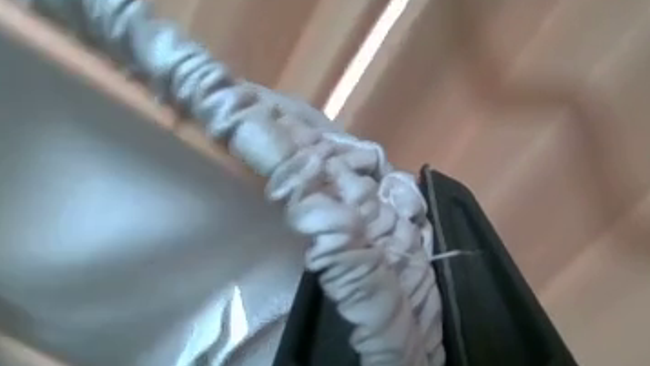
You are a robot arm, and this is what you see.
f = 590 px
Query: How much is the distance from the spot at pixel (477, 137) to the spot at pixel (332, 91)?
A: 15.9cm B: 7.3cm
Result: A
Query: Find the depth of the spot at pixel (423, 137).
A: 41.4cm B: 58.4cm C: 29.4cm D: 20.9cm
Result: B
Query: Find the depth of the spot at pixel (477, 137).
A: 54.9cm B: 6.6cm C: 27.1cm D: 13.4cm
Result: A
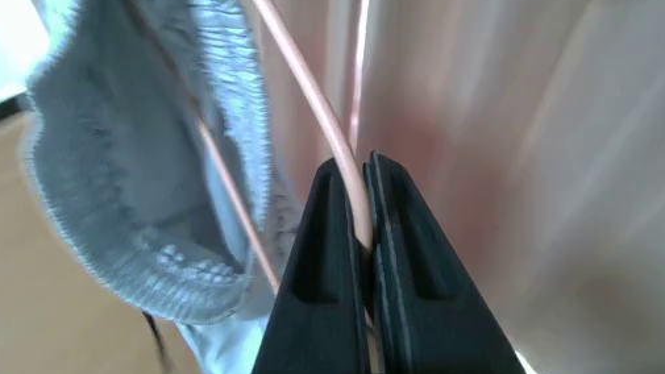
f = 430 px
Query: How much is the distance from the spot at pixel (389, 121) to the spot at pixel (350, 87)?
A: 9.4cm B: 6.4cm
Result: A
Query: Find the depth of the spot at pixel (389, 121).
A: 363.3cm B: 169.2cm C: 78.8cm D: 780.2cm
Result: C
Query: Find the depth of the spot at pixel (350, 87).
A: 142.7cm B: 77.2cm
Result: B
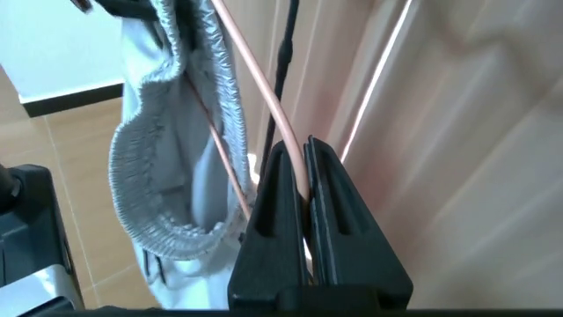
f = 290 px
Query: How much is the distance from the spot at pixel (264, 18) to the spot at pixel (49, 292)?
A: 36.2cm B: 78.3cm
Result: B
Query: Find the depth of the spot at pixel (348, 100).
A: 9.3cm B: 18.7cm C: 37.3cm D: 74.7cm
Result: D
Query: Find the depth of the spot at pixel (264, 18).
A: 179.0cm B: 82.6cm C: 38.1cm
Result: B
